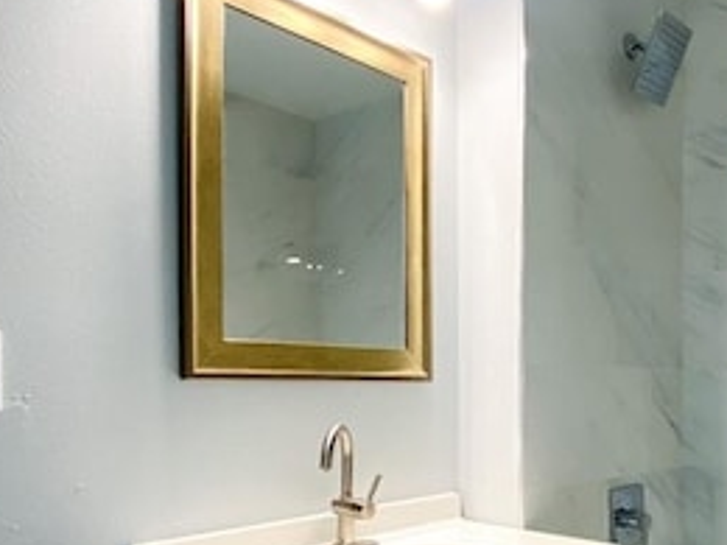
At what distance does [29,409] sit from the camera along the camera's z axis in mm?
1198

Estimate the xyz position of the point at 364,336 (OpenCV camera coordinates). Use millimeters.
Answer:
(14, 150, 1630)

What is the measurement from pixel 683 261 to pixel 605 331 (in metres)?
0.51

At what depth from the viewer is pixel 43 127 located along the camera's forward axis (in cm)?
128

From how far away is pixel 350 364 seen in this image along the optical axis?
1.58 metres

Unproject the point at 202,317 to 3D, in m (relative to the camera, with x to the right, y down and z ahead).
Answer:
(-0.27, 0.09, 1.38)

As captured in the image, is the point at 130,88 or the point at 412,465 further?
the point at 412,465

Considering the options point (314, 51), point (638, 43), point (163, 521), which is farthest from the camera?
point (638, 43)

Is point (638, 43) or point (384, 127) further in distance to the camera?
point (638, 43)

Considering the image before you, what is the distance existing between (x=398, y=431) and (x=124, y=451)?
608mm

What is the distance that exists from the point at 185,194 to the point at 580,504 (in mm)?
1158

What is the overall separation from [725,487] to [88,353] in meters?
1.76

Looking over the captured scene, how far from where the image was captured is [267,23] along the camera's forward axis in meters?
1.56

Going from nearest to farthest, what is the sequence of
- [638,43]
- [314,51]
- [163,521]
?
[163,521], [314,51], [638,43]

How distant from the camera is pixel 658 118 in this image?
218cm

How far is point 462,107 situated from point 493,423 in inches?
30.6

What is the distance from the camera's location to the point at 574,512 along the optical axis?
1.73 meters

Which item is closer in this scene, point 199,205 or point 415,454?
point 199,205

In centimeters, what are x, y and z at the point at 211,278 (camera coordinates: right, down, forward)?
(-26, 2, 139)

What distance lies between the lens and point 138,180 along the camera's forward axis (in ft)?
4.50

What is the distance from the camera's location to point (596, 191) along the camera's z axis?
1937mm

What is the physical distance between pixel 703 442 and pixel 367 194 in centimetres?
129

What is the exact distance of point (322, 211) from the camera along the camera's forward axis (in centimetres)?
162
